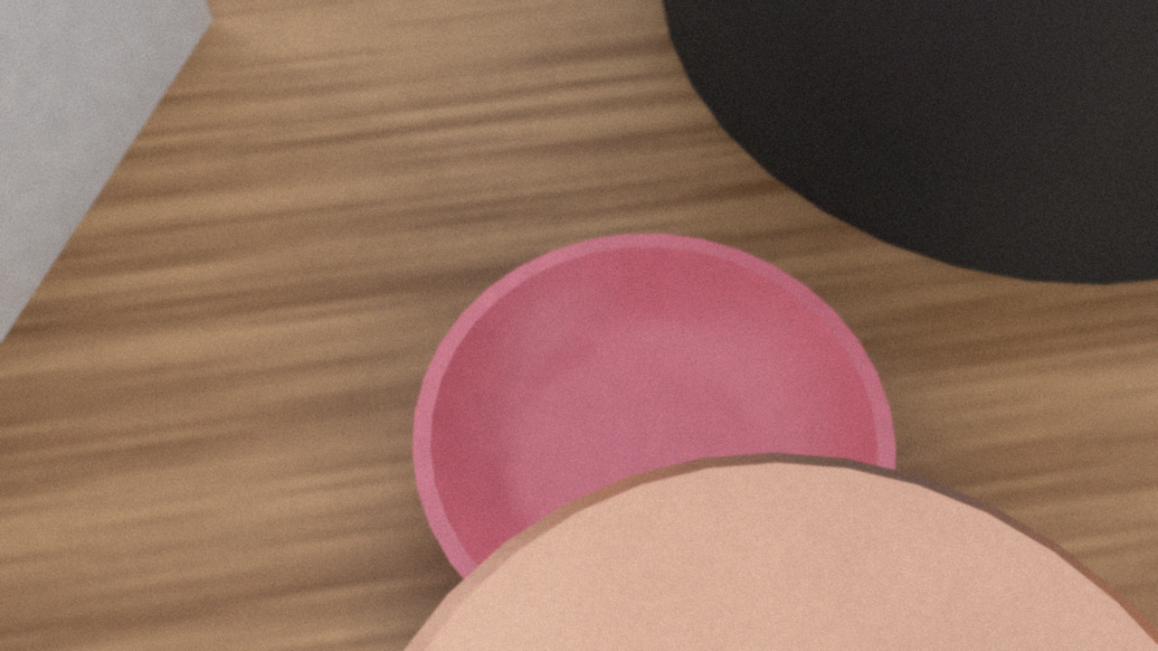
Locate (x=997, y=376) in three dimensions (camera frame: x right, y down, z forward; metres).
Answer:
(0.079, 0.010, 0.240)

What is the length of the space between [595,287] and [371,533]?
0.198 feet

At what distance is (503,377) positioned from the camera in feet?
0.756

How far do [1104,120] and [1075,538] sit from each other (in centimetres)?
7.2

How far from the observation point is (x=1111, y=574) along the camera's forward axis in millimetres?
220

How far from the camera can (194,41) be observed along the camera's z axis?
0.927ft

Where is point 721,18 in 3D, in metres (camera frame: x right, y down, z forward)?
(0.028, -0.060, 0.249)

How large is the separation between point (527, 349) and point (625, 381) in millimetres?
19

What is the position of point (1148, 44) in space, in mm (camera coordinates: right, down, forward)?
(86, -43, 193)

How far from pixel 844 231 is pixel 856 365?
0.150ft

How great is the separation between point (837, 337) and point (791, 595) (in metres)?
0.120

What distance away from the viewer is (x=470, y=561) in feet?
0.664

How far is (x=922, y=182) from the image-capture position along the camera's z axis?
0.237m

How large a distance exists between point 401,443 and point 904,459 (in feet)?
0.300

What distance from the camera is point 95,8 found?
0.801 feet

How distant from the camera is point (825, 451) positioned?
22.3cm

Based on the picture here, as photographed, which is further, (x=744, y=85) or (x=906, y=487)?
(x=744, y=85)

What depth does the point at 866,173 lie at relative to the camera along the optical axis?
24.3cm

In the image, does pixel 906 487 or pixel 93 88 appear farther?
pixel 93 88

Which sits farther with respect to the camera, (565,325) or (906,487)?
(565,325)

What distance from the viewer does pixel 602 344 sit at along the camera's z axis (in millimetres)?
238

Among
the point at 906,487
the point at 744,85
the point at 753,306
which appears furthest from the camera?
the point at 744,85

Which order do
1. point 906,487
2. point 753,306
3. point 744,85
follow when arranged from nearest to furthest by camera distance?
point 906,487 → point 753,306 → point 744,85
